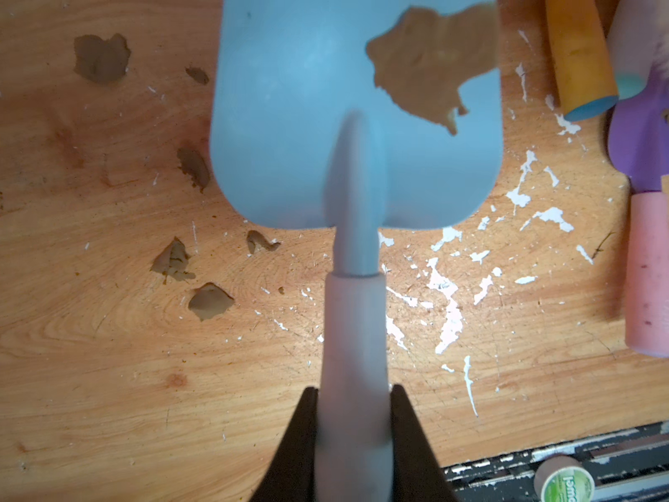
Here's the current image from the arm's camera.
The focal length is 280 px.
The camera's distance to point [213, 367] is greater than its distance to the light-blue hand trowel at [312, 130] by 14.4 cm.
The camera's distance to point [643, 480] is greater than its distance to point [188, 253] by 3.1 cm.
Taking depth into account, point [419, 361] and the light-blue hand trowel at [312, 130] are 19.2 cm apart.
By my estimate, point [419, 361] is 21.7 cm from the camera.
The distance from the camera to point [639, 168] is 18.4 cm.
